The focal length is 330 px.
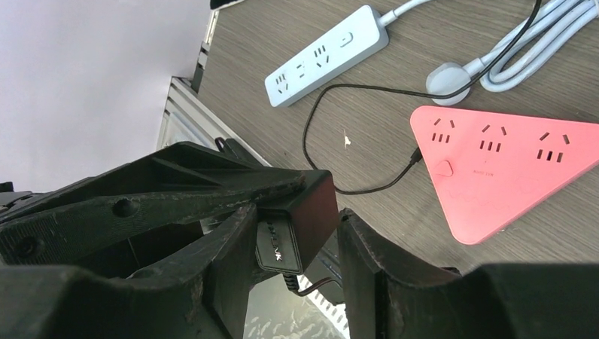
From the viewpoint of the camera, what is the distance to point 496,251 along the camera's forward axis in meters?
0.31

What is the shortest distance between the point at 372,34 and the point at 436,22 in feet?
0.21

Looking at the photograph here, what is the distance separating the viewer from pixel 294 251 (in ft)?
0.48

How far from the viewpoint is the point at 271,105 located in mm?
484

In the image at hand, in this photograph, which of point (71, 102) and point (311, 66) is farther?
point (71, 102)

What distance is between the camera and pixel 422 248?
1.166 feet

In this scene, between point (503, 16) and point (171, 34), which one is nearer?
point (503, 16)

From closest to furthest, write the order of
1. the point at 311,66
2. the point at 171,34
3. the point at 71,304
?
the point at 71,304 → the point at 311,66 → the point at 171,34

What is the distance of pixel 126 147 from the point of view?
0.67 metres

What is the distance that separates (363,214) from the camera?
0.40 meters

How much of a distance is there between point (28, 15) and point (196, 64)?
272 millimetres

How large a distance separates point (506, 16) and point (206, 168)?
28.8cm

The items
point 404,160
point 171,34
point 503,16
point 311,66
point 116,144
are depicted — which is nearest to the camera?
point 503,16

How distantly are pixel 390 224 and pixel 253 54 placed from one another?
320 millimetres

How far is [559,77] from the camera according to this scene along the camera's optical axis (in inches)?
10.41

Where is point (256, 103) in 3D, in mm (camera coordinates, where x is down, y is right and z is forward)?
(-101, -65, 503)

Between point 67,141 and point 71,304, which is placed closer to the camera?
point 71,304

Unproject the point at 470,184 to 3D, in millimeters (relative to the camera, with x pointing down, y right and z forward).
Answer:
(13, 149, 280)

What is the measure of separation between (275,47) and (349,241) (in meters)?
0.41

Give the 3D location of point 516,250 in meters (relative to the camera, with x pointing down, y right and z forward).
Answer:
(0.075, 0.202, 0.296)

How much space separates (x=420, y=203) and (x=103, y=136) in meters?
0.58

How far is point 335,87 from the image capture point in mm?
406

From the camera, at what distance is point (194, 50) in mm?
639
